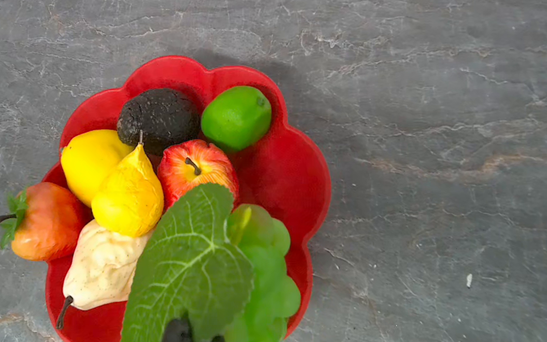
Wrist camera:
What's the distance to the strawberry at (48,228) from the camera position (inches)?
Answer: 9.4
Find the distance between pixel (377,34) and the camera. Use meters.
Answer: 0.367
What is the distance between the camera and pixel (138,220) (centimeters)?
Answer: 23.4
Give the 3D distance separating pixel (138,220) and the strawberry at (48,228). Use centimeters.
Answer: 7.5
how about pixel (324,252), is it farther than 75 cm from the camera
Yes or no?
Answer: no
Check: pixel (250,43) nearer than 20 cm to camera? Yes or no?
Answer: no
